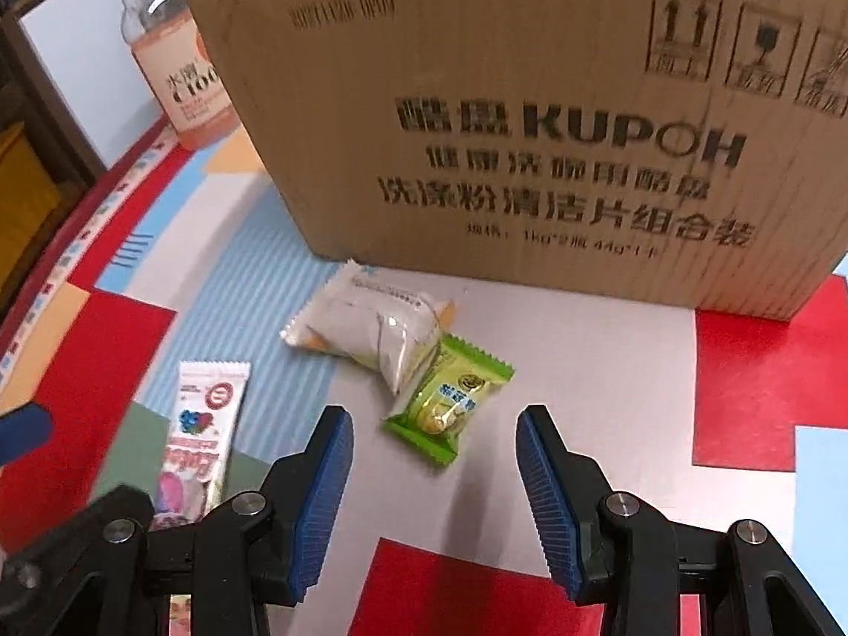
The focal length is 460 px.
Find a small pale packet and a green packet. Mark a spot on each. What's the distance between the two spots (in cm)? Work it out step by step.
Small pale packet: at (359, 316), depth ≈ 16.7 cm
Green packet: at (462, 377), depth ≈ 16.3 cm
Offset in the image plane ≈ 4.4 cm
Depth offset = 16.7 − 16.3 = 0.4 cm
Straight-line distance = √(offset in the image plane² + depth offset²) = √(4.4² + 0.4²) = 4.4 cm
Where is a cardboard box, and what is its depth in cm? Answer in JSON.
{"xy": [610, 86], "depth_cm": 10.3}
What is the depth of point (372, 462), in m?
0.161
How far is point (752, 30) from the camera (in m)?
0.074
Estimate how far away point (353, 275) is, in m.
0.187
